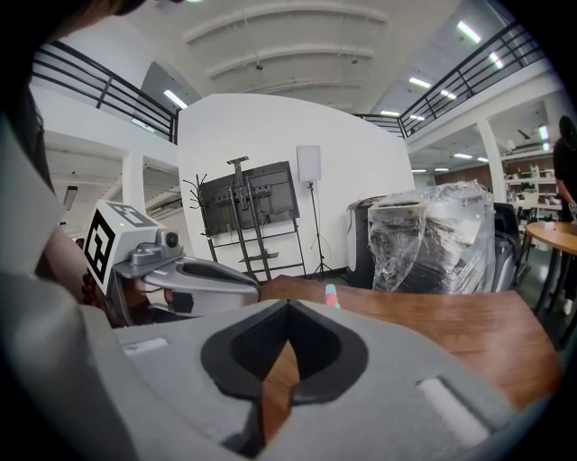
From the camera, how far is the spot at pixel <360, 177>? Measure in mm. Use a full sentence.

From the viewpoint of this photo, the spot at pixel <360, 177> is 1681 mm away.

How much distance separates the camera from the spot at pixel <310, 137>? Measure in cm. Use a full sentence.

The spot at pixel <310, 137> lies at roughly 162.8 cm from the camera.

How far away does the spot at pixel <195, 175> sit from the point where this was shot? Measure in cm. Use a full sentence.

The spot at pixel <195, 175> appears at a camera distance of 175.2 cm.

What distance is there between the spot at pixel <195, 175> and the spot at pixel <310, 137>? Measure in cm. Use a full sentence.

Between the spot at pixel <195, 175> and the spot at pixel <310, 137>, the distance is 178.1 cm.

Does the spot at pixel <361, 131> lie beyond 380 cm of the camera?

nope

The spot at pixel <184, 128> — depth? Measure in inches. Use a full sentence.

Looking through the camera, the spot at pixel <184, 128> is about 67.8 in away.

